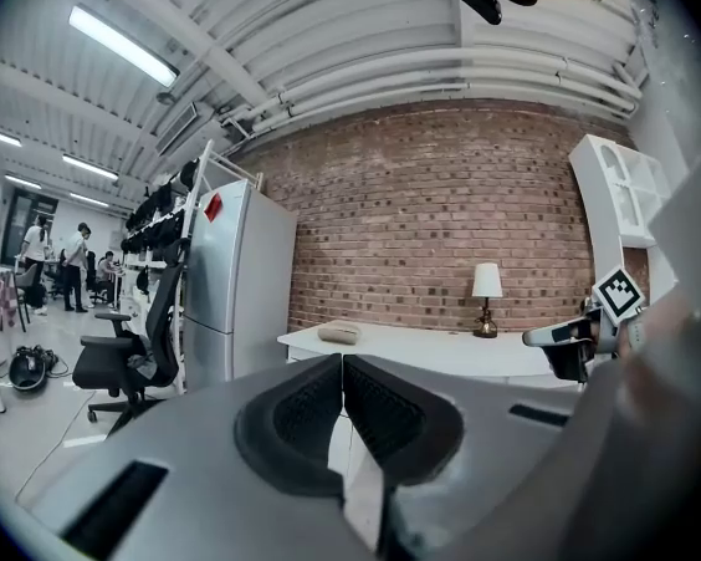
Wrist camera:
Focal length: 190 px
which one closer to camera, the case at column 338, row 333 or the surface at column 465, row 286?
case at column 338, row 333
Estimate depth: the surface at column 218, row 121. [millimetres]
1274
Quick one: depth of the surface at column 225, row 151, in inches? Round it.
66
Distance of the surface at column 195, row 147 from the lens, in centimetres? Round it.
154
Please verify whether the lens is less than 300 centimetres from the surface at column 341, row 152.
Yep.
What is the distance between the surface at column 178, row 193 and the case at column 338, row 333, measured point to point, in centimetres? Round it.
196
